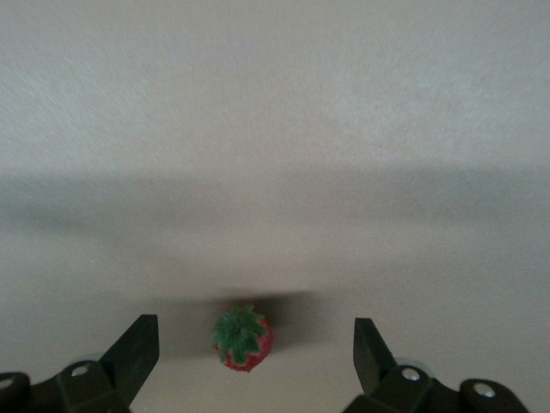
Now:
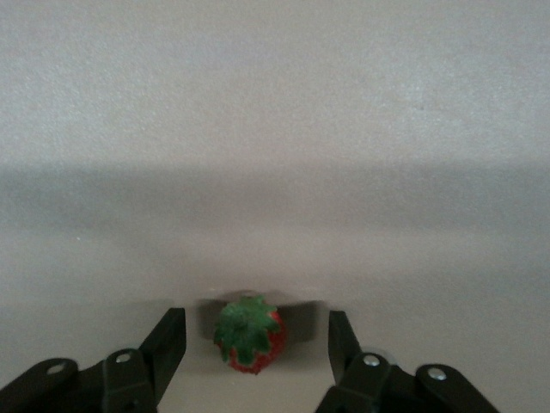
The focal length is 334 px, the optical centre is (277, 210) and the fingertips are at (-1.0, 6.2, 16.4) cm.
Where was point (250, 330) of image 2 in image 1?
[242, 335]
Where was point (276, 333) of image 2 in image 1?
[265, 336]
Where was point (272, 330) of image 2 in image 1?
[261, 334]
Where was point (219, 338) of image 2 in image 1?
[216, 342]
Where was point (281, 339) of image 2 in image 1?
[269, 339]
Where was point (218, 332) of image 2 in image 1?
[216, 337]
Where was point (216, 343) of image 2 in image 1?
[214, 347]
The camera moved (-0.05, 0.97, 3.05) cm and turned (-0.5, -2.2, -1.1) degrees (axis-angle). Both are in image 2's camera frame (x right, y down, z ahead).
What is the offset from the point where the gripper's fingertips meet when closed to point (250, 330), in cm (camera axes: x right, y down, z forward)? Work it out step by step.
Match in image 1: (242, 335)
Lens distortion: small
Without the rotation = (242, 335) rotated by (0.5, 2.2, 1.1) degrees = (253, 331)
Shift in x = 253 - 250 = 3 px, too small to triangulate
Depth by eye: about 14.2 cm
Right of the camera = (x - centre x) * depth / focal length = (250 - 277) * 14.2 / 334 = -1.1 cm
Down from the camera = (y - centre y) * depth / focal length = (330 - 210) * 14.2 / 334 = 5.1 cm
Offset = (right, down, depth) - fingertips = (-1.1, 5.1, 14.2) - (-1.0, 6.2, 16.4) = (-0.1, -1.1, -2.2) cm
Is that point where the fingertips would close? maybe
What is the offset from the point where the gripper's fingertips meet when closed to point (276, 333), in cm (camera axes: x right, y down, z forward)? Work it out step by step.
Match in image 1: (265, 336)
Lens distortion: small
Without the rotation = (265, 336) rotated by (0.5, 2.2, 1.1) degrees = (275, 332)
Shift in x = 275 - 276 = -1 px, too small to triangulate
Depth by eye: about 14.5 cm
Right of the camera = (x - centre x) * depth / focal length = (276 - 277) * 14.5 / 334 = 0.0 cm
Down from the camera = (y - centre y) * depth / focal length = (333 - 210) * 14.5 / 334 = 5.3 cm
Offset = (right, down, depth) - fingertips = (0.0, 5.3, 14.5) - (-1.0, 6.2, 16.4) = (1.0, -0.9, -1.9) cm
Is that point where the fingertips would close? maybe
